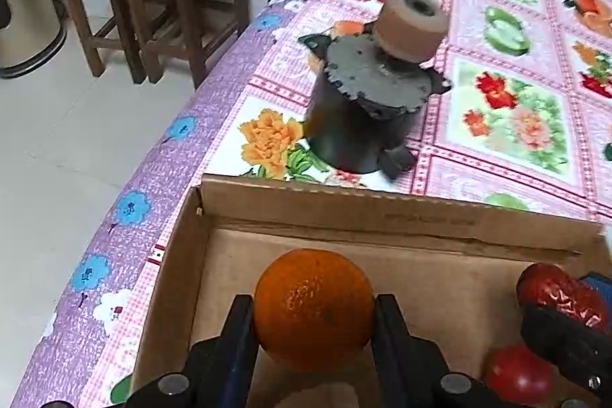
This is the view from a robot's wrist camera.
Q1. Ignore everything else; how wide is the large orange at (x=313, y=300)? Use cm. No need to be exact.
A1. 3

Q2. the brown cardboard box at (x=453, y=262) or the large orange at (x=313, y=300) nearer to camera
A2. large orange

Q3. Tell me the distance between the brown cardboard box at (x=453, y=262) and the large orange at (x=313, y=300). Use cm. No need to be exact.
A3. 11

